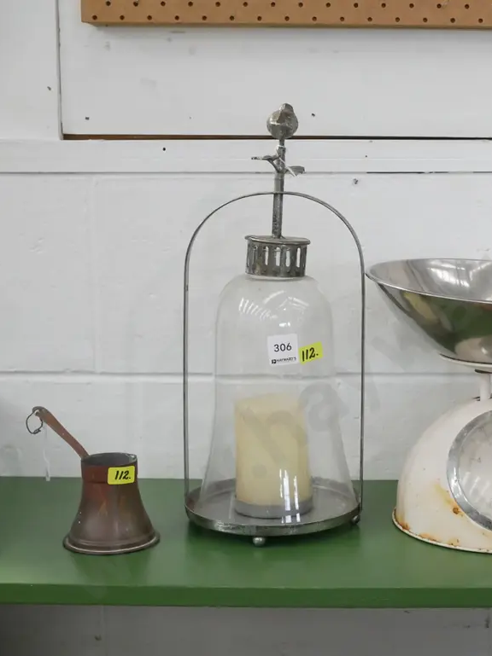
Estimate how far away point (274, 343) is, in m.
1.096
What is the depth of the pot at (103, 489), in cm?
108.2
